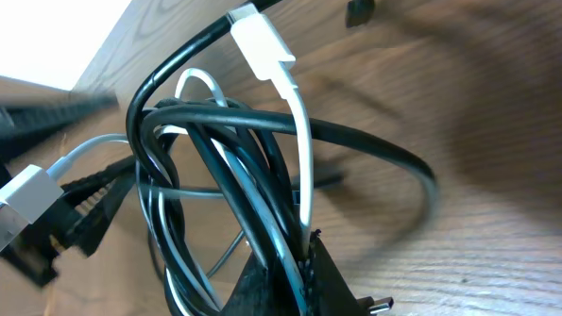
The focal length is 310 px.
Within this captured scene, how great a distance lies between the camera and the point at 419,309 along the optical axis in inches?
6.31

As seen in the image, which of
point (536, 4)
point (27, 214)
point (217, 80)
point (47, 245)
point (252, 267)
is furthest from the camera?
point (217, 80)

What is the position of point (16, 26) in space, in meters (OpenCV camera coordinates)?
(-0.544, -0.270, 0.622)

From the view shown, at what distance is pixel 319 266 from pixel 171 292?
9.8 centimetres

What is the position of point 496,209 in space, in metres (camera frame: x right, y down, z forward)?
(0.100, 0.024, 0.142)

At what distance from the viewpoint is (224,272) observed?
0.281 meters

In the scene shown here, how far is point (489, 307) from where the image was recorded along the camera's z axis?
140mm

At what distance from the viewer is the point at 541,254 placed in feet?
0.423

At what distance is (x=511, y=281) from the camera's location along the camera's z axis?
0.443 ft

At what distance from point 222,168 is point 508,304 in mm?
141

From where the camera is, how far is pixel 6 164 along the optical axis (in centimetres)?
16.8

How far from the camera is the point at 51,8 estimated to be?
0.581 meters

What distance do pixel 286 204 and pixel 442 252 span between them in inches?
4.38

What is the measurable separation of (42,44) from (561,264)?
91.3cm

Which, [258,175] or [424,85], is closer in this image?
[258,175]

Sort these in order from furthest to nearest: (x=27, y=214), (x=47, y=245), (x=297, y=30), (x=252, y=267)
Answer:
(x=297, y=30), (x=47, y=245), (x=27, y=214), (x=252, y=267)

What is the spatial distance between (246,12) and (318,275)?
0.083 metres

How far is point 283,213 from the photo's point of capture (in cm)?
8.6

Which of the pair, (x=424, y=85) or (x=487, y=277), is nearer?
(x=487, y=277)

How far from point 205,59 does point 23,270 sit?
0.254 meters

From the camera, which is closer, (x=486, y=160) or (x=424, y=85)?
(x=486, y=160)

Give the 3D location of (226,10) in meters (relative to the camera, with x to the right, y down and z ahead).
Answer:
(-0.059, -0.158, 0.327)

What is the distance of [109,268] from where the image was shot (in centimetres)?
49.5
